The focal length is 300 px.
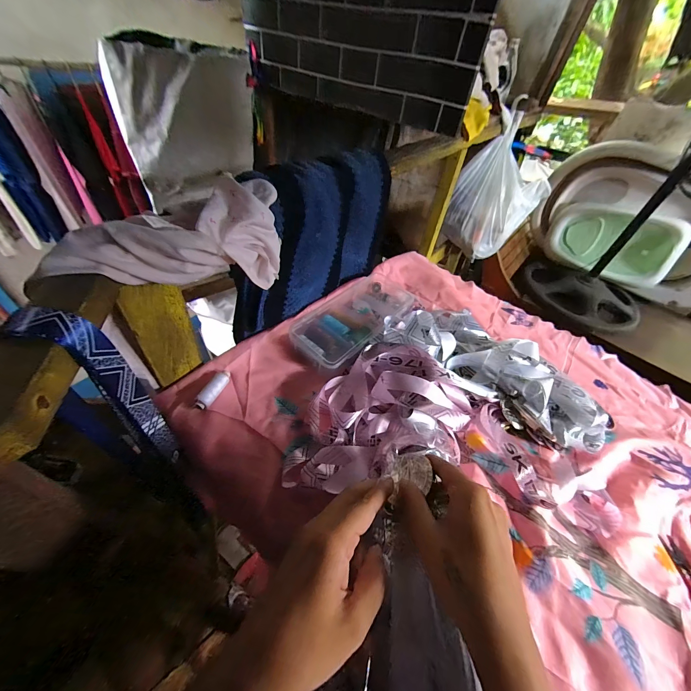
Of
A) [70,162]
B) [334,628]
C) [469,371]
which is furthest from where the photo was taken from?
[70,162]

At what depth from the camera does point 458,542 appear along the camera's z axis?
203mm

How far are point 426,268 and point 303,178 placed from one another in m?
0.401

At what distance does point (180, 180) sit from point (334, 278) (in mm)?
813

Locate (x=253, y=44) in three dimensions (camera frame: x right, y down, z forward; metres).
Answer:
(-0.275, -0.897, 0.898)

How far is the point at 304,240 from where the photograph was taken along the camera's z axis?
1.450 feet

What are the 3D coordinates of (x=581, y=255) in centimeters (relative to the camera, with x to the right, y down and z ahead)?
(106.8, -40.8, 136.2)

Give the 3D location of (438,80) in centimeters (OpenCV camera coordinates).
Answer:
(21.6, -61.9, 70.3)

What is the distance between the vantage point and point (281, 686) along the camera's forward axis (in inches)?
6.35

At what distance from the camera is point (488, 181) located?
1.089 m

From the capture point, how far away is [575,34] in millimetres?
1146

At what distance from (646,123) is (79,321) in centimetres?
187.3

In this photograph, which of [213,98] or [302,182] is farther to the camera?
[213,98]

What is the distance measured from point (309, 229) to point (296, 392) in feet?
0.788

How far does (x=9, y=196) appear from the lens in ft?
4.431

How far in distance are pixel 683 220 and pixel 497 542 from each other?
1.634 metres

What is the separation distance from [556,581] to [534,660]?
0.219 m

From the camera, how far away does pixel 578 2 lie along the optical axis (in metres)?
1.083

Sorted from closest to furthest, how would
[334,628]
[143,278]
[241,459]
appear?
[334,628], [143,278], [241,459]

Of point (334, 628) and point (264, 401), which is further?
point (264, 401)

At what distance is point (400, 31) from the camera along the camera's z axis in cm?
68.7

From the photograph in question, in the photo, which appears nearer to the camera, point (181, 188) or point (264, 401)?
point (264, 401)

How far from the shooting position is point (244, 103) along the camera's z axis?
3.218 feet
